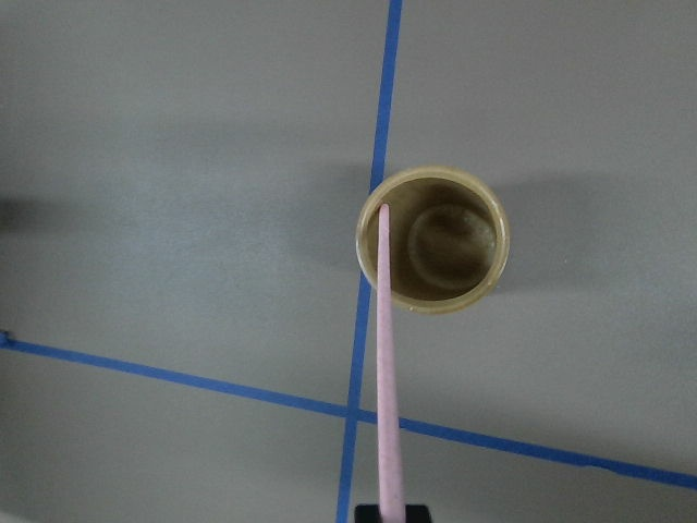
Note to self: check how much farther the point at (138, 170) is from the camera than the point at (628, 140). Use mm. A rough figure will do. 99
Estimate the distance from the camera to the point at (607, 47). Use mm. A rough figure will do. 360
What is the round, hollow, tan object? A cup or bowl
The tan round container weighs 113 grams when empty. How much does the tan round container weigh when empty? 113 grams
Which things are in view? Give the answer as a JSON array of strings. ["tan cup", "pink stick", "blue lines", "grey surface"]
Depth estimate for the pink chopstick @ (386, 361), please. Use mm. A rough figure will do. 193
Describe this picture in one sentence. A thin pink stick extends from the bottom edge over a round tan cup, seen from above on a grey surface marked with crossing blue lines.
